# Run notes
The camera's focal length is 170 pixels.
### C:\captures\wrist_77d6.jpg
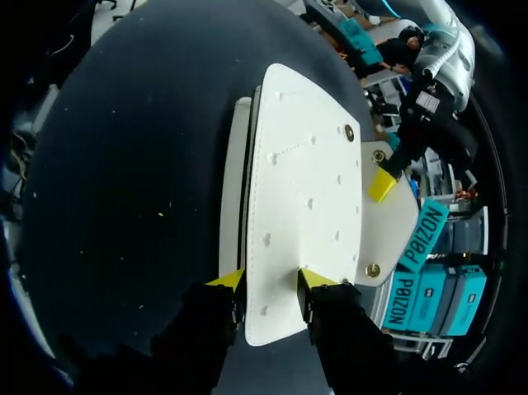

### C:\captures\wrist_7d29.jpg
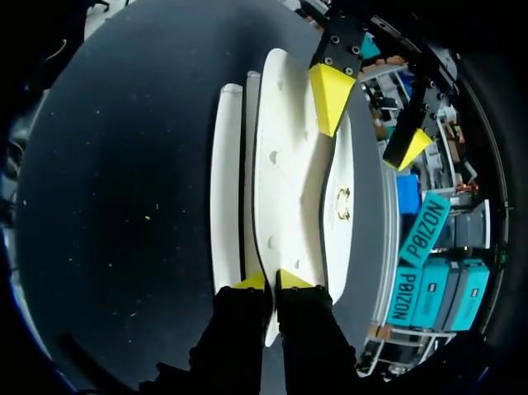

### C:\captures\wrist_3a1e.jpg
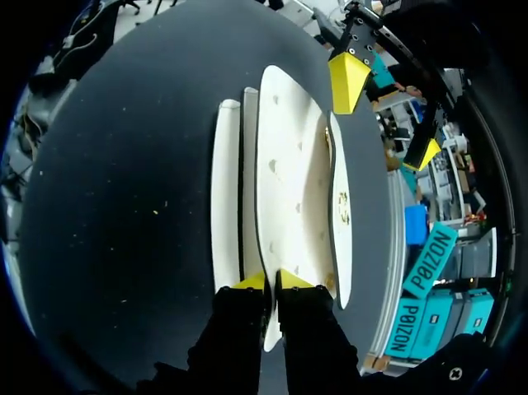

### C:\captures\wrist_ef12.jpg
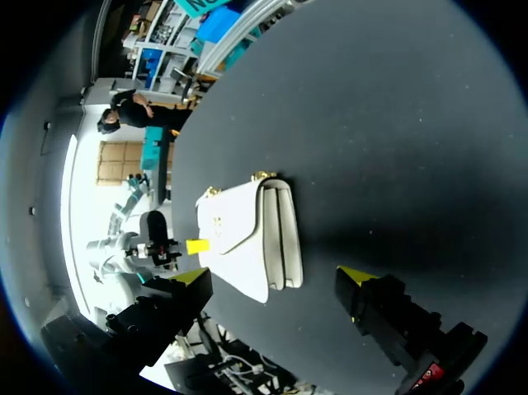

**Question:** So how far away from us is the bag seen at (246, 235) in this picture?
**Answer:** About 7.2 in from the camera.

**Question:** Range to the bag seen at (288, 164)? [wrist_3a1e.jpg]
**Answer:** It's about 4.6 in away.

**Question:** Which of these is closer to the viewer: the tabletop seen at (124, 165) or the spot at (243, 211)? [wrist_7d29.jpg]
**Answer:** Closer: the tabletop seen at (124, 165)

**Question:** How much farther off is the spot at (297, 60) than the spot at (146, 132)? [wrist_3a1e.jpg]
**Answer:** By about 6.1 in.

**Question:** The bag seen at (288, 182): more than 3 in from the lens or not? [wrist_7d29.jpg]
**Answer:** Yes.

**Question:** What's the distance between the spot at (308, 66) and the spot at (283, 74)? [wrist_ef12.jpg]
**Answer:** Close to 1.9 in.

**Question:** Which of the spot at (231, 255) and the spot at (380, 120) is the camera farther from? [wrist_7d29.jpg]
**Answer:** I'd go with the spot at (380, 120).

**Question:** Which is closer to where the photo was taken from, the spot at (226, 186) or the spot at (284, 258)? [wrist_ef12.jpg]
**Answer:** the spot at (284, 258)

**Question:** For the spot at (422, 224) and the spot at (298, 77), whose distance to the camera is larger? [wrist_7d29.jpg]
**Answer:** The spot at (422, 224), by depth.

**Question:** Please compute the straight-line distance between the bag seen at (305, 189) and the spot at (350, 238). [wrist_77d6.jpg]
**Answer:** 3.1 in or so.

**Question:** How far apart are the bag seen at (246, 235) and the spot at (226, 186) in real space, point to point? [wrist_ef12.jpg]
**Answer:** About 6.6 in apart.

